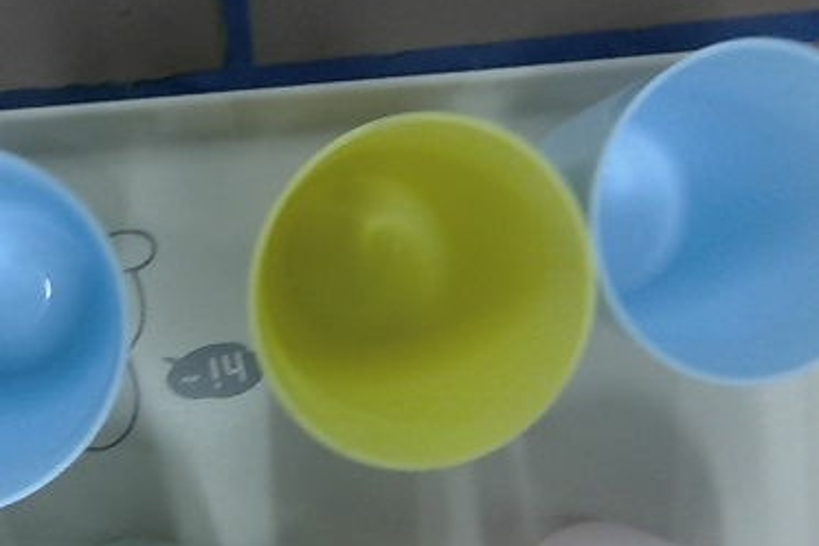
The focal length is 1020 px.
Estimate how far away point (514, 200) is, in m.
0.23
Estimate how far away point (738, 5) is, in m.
0.31
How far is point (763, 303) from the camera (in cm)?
25.0
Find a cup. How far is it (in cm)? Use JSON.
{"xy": [424, 294], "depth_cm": 28.8}
